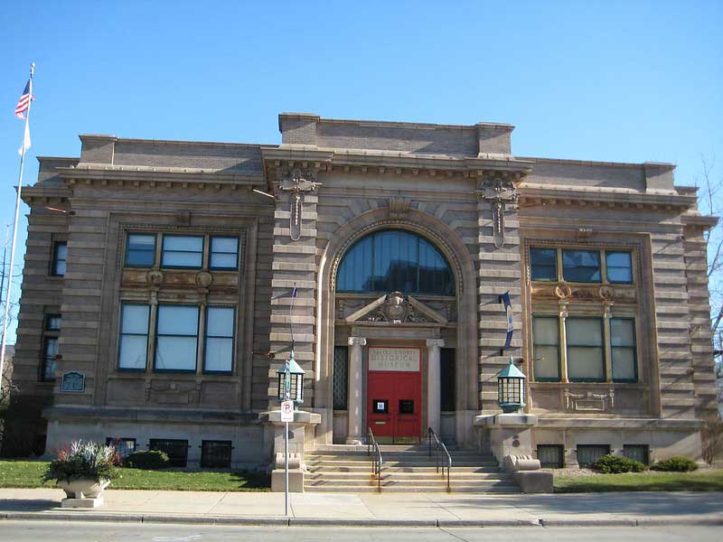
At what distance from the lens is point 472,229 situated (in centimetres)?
2816

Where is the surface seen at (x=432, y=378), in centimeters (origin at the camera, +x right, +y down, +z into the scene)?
(256, 387, 2734)

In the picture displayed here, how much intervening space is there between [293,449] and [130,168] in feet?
44.0

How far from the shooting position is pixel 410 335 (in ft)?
90.9

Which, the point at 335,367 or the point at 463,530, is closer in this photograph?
the point at 463,530

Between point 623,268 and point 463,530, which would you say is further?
point 623,268

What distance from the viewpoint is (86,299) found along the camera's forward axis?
29.1 metres

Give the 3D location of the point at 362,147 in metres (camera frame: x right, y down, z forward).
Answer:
(0.05, -4.66, 28.61)

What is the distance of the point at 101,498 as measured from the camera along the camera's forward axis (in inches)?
717

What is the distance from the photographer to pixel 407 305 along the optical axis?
27.9 meters

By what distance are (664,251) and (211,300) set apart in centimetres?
1842

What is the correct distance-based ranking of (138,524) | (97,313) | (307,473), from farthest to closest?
(97,313), (307,473), (138,524)

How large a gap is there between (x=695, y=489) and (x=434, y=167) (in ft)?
45.5

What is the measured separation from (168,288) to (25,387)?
756 cm

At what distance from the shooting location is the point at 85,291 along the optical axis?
2911 centimetres

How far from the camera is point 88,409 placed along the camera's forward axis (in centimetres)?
2806

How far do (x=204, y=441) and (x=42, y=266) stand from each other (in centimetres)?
1090

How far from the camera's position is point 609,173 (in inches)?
1240

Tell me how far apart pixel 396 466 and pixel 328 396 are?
356cm

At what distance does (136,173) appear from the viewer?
1169 inches

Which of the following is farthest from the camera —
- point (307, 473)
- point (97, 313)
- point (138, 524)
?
point (97, 313)

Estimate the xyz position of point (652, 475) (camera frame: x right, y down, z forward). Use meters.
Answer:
(10.14, 7.12, 26.33)

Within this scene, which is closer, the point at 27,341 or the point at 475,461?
the point at 475,461
